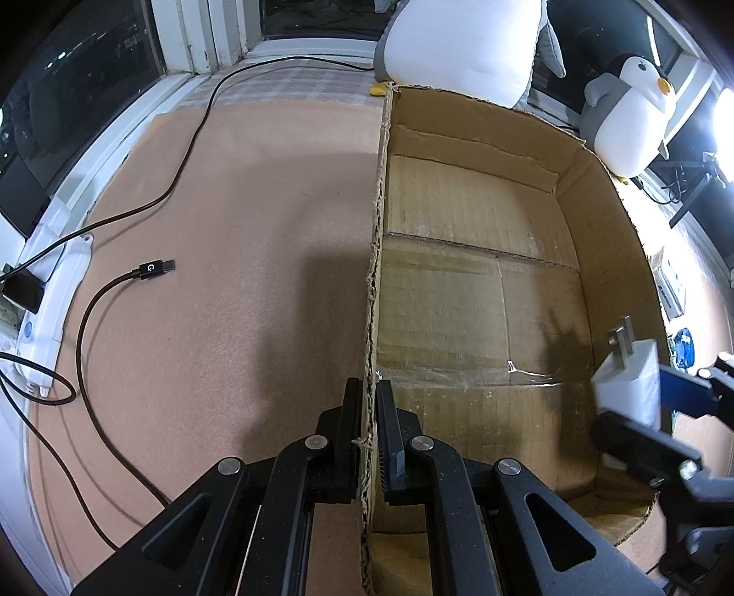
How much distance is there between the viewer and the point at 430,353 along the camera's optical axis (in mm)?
143

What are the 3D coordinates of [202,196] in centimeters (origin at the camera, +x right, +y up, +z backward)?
(-12.3, 8.6, -17.0)

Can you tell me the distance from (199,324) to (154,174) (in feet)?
0.544

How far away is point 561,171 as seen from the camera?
177mm

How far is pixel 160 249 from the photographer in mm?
153

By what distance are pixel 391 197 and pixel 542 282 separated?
118mm

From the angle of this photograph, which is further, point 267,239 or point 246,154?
point 246,154

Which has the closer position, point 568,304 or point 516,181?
point 568,304

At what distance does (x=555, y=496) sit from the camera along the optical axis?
5.2 cm

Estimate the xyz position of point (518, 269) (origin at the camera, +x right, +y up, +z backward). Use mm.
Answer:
(99, 29, -166)

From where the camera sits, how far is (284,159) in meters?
0.187

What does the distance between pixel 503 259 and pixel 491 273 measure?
0.016m

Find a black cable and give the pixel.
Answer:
(151,270)

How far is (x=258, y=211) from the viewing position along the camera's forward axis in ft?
0.553

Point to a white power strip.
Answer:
(55, 293)

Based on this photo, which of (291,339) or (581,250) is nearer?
(291,339)

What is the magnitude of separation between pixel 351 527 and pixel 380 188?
157mm

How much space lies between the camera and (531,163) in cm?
18.1

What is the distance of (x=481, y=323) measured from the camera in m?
0.152
